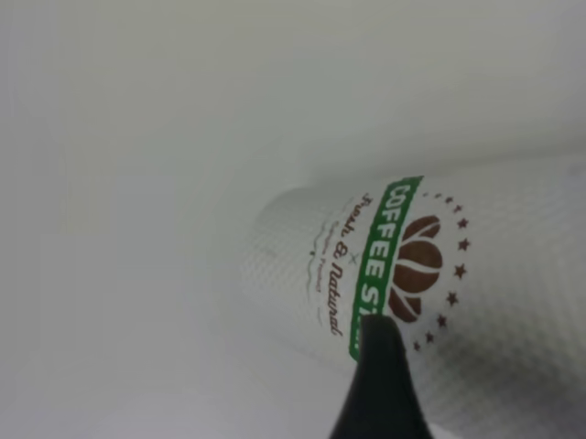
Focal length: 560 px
What is the distance between the camera and the surface at (68, 418)?
(A) 0.376 meters (B) 0.175 meters (C) 0.257 meters
A
What's the camera depth reading for the surface at (74, 197)?
(A) 0.186 meters (B) 0.356 meters
B
Say the depth of the surface at (175, 200).
(A) 0.702 meters (B) 0.304 meters (C) 0.462 meters
B
For the surface at (62, 335) and the surface at (219, 269), which is farther from the camera?
(A) the surface at (219, 269) (B) the surface at (62, 335)
B
what is distance between the surface at (219, 269) and the surface at (234, 40)
(A) 0.113 meters (B) 0.071 meters
A
camera to the surface at (150, 51) distance pls
(A) 0.159 meters (B) 0.304 meters
B
For the log: distance between the surface at (175, 200) and the surface at (74, 197)?
(A) 0.091 meters (B) 0.165 meters
A
How distant is the surface at (68, 418) from the surface at (62, 335)?
(A) 0.086 meters (B) 0.024 meters (C) 0.056 meters (D) 0.036 meters
C
